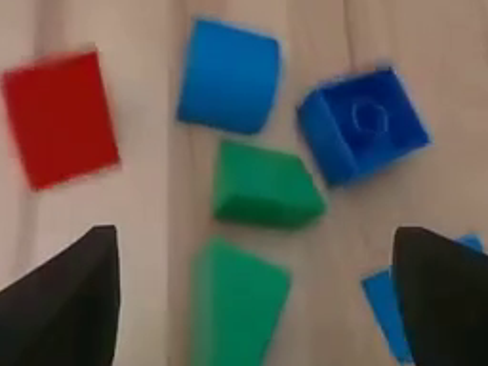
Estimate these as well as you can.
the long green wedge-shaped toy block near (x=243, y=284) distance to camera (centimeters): 17.0
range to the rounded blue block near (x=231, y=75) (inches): 8.0
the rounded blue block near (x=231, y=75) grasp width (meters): 0.031
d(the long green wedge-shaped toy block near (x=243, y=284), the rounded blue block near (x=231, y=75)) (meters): 0.071
